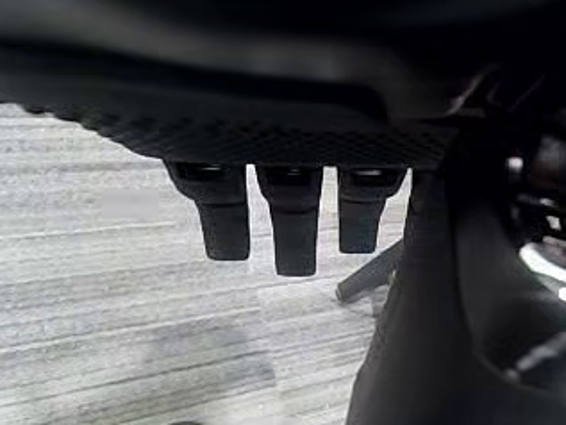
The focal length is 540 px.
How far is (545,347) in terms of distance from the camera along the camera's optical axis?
0.170ft

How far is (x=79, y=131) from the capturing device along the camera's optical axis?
620mm

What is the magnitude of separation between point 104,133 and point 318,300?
55.9 centimetres

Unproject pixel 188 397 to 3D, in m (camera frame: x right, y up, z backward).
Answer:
(-0.098, -0.194, -0.570)

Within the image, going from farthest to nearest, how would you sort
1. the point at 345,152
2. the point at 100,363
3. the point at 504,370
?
the point at 100,363, the point at 345,152, the point at 504,370

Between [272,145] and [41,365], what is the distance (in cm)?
55.0

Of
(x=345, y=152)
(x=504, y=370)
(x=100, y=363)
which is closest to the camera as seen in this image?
(x=504, y=370)

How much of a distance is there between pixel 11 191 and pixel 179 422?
28.6cm

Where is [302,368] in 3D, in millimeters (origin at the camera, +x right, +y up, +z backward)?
(22, -177, -603)

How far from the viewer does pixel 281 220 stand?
141 millimetres

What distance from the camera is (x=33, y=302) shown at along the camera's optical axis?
56.8 centimetres

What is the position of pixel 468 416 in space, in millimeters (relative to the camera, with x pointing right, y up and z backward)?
(22, -24, -59)

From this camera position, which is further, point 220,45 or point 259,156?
point 259,156

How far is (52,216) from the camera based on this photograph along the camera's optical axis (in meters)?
0.59

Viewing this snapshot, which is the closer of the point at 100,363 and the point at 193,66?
the point at 193,66

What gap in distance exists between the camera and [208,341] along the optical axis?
23.14 inches

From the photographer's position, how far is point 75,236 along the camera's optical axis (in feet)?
1.94

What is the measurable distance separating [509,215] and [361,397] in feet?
0.12

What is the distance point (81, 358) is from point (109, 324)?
4.1cm

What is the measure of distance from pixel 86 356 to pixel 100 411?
57 mm

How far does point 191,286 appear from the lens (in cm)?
60.0

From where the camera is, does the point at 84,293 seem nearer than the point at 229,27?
No

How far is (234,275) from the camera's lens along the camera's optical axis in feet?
2.01
